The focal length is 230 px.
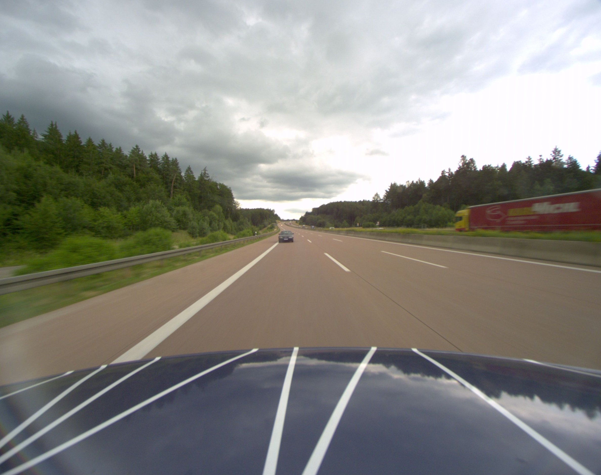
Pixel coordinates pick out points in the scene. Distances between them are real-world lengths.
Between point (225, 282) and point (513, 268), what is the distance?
10.1m

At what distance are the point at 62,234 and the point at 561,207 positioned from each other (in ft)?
174

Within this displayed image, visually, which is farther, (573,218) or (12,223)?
(12,223)

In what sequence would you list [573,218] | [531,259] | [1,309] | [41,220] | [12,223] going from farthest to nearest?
1. [12,223]
2. [41,220]
3. [573,218]
4. [531,259]
5. [1,309]

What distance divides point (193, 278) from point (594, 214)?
87.5 feet

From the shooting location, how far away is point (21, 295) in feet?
14.9

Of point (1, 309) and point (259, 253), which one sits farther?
point (259, 253)

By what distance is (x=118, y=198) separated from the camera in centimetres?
5126

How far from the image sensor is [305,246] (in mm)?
20291

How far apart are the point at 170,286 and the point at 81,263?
4.71 m

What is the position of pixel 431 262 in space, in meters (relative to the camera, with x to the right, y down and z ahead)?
(5.72, 1.08, 10.17)

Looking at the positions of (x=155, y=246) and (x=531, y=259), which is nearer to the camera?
(x=531, y=259)

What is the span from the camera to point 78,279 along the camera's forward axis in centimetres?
577

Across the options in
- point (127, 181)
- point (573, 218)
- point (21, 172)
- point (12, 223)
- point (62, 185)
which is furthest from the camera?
point (127, 181)

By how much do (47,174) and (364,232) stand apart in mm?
51309

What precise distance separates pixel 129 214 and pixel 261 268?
48.3 m

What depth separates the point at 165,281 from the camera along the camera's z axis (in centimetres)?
784

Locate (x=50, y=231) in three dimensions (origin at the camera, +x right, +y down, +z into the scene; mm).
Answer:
(-31861, -821, 28750)

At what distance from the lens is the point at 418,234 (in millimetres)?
19505

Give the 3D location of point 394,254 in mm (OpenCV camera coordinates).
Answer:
(5405, 963, 13283)

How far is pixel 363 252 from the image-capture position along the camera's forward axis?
48.0 ft

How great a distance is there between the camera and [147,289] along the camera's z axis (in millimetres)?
6790

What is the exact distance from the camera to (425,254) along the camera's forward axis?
12.9 metres
